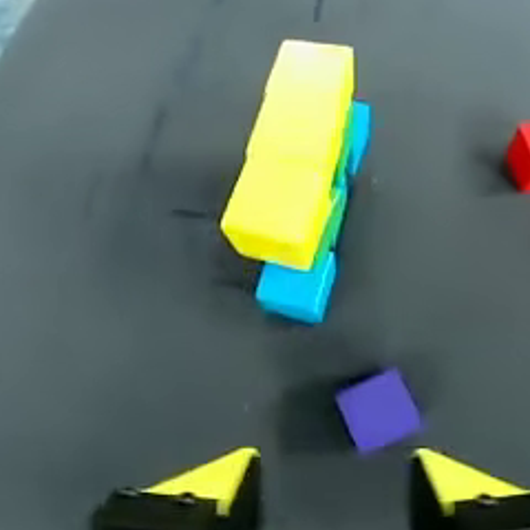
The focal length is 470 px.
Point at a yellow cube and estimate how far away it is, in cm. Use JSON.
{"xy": [281, 202], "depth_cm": 16.0}
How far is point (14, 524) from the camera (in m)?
0.208
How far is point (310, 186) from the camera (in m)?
0.161
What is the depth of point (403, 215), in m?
0.253
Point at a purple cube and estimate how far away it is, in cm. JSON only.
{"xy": [380, 414], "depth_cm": 19.7}
